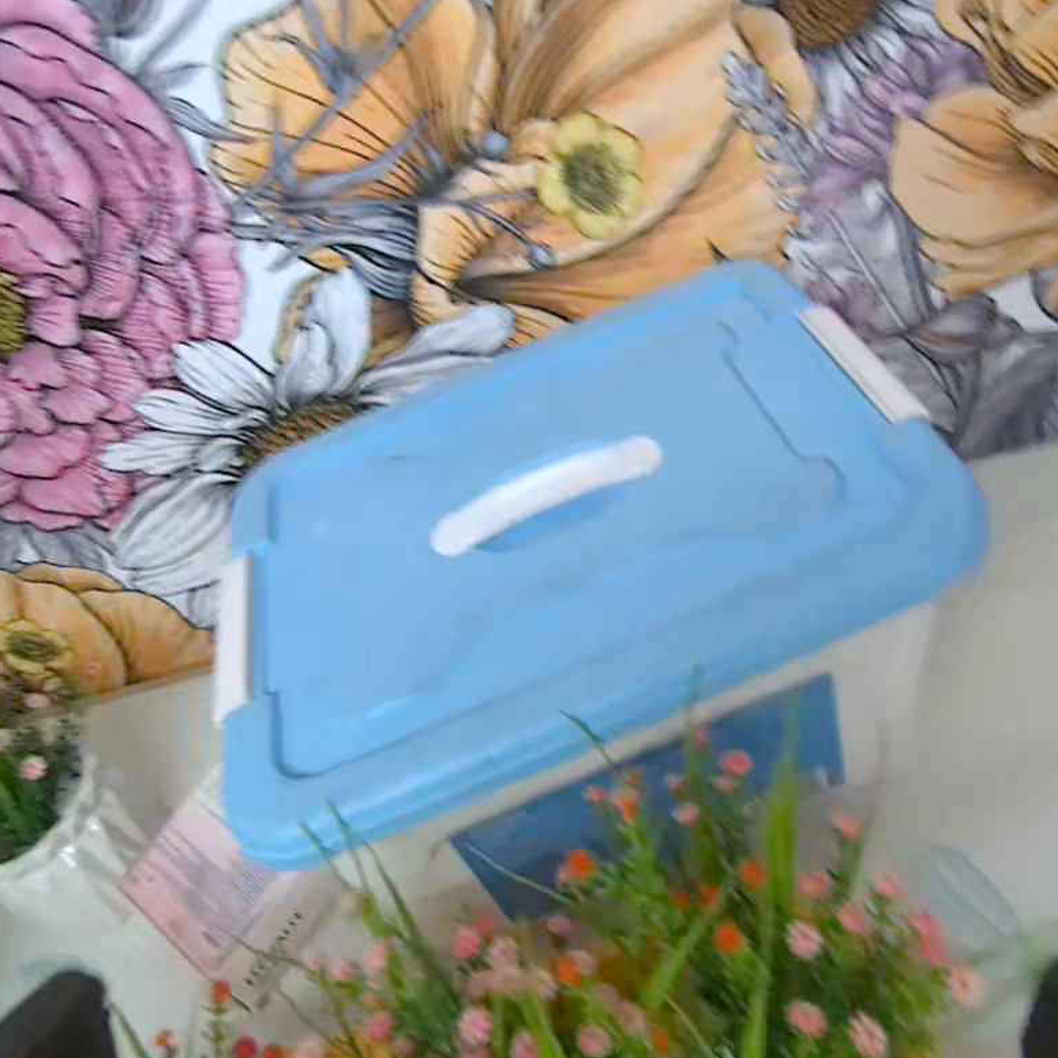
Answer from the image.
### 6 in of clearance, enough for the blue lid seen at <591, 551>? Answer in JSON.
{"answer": false}

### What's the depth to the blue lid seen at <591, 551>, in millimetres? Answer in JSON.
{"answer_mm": 390}

